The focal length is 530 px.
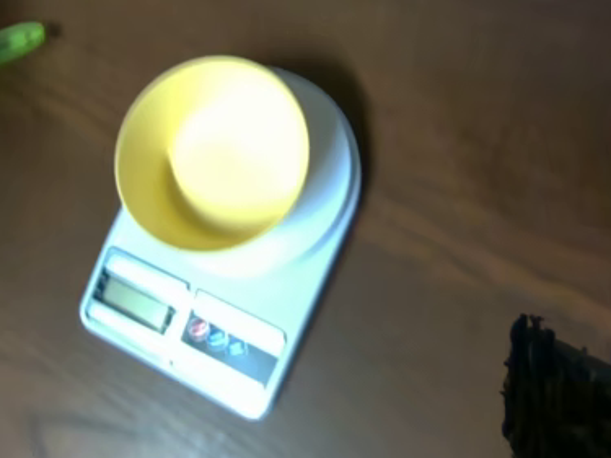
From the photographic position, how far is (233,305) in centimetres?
35.1

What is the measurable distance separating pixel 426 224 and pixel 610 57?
160 mm

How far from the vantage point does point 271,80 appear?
0.993 ft

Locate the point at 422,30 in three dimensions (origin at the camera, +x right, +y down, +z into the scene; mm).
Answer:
(82, -142, 386)

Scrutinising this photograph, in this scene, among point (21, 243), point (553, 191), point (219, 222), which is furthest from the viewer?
point (21, 243)

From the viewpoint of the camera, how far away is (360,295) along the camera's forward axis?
14.37 inches

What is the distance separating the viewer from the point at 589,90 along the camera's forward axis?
367 millimetres

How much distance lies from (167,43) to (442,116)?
21.9cm

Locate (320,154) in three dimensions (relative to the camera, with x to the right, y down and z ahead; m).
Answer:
(0.008, -0.048, 0.340)

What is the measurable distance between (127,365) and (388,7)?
12.77 inches

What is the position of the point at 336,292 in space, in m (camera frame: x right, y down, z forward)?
(0.019, 0.043, 0.367)

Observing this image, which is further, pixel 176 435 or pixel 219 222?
pixel 176 435

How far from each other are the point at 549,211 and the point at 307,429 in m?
0.21

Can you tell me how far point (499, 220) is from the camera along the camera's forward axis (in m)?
0.36

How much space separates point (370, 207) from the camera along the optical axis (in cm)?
37.2

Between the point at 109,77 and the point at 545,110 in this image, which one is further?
the point at 109,77

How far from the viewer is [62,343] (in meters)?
0.38

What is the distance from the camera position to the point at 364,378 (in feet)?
1.17

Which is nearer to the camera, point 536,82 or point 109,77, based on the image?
point 536,82

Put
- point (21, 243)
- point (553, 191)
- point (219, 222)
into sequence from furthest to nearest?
point (21, 243) > point (553, 191) > point (219, 222)

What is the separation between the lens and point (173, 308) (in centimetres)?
35.7

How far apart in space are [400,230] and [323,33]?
157 millimetres

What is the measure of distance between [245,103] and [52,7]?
0.23m
